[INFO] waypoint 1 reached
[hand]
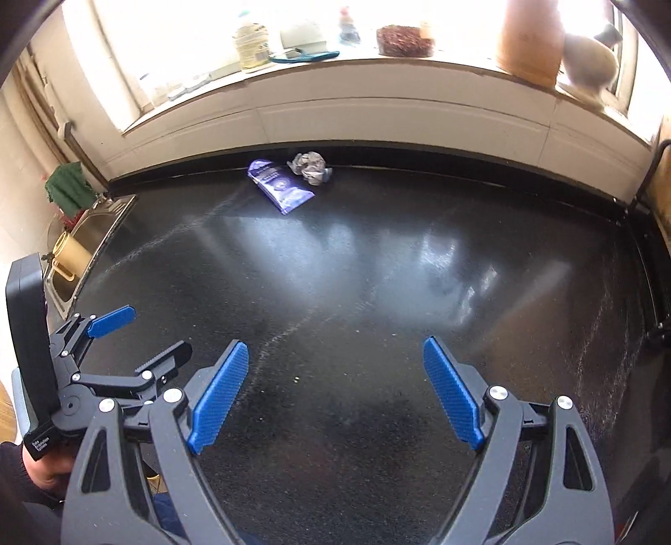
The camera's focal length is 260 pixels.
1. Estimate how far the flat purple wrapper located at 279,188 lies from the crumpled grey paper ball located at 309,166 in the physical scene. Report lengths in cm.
5.6 cm
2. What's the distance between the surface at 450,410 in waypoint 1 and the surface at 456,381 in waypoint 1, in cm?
1.3 cm
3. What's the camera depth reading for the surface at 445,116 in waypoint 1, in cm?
27.8 cm
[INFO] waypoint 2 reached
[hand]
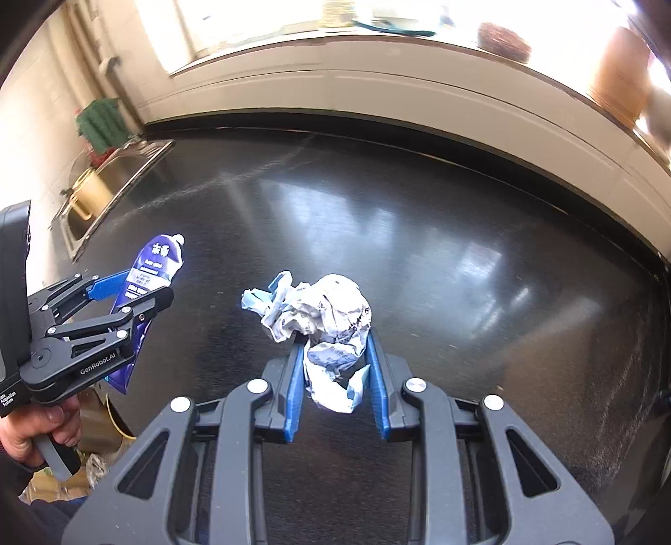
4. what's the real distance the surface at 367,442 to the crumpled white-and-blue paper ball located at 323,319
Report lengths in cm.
13.9 cm
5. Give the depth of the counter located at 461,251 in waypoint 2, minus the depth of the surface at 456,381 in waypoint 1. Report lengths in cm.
16.5 cm
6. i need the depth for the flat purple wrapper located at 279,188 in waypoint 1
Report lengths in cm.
36.9 cm
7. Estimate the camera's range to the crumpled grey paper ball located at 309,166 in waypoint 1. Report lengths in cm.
36.4 cm
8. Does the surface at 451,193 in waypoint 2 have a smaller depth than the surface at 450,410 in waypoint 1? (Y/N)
N
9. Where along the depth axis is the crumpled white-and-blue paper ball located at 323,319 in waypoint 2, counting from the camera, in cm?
10.1 cm
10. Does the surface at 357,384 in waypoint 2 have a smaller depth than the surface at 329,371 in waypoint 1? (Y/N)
Y
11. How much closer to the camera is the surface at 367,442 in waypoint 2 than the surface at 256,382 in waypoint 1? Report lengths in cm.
6.4 cm
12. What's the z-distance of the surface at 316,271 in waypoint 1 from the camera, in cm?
29.4 cm
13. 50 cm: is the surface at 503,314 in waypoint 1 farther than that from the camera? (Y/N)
N
